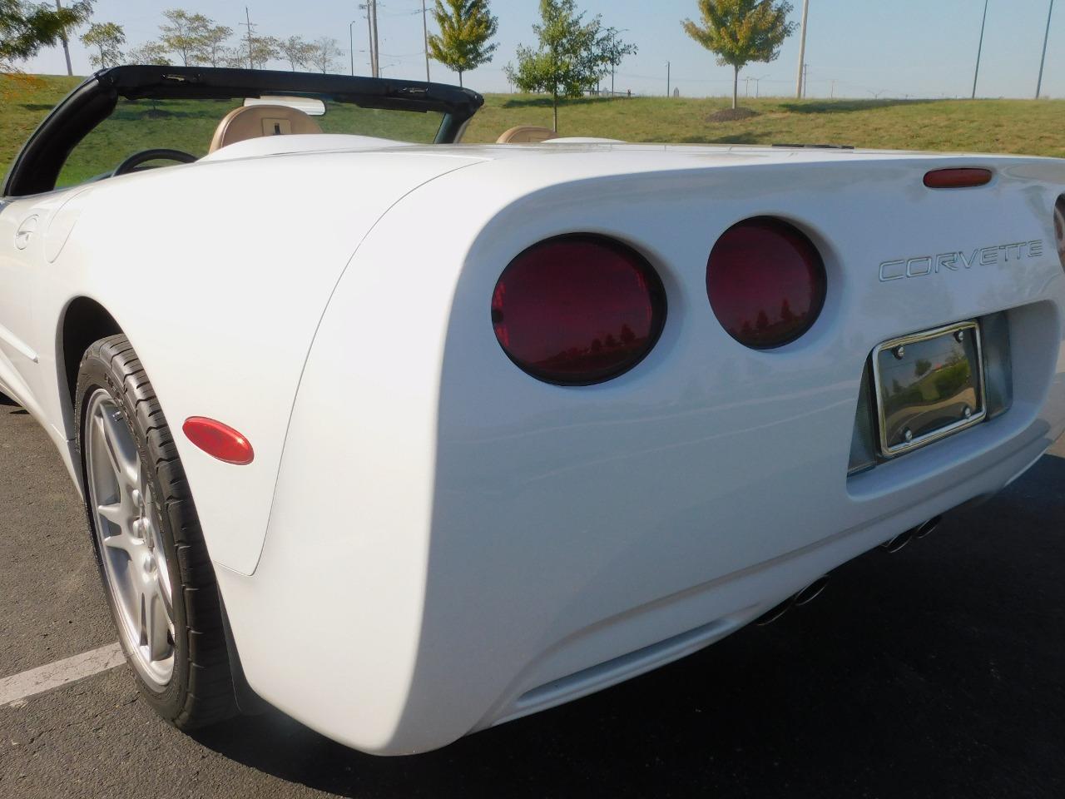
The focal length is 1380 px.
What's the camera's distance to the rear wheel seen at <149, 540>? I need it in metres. Looks like 2.251 metres.
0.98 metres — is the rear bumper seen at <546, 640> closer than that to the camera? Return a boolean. false
